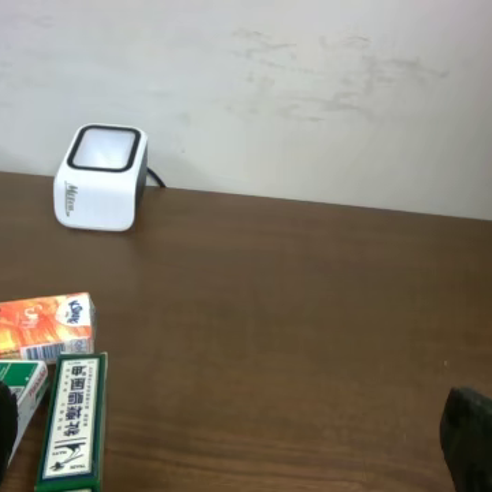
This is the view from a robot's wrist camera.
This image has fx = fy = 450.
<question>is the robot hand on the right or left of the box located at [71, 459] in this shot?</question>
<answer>Right</answer>
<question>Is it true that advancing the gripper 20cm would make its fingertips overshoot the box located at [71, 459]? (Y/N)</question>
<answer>Y</answer>
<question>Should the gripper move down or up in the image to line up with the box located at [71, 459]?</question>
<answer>Down</answer>
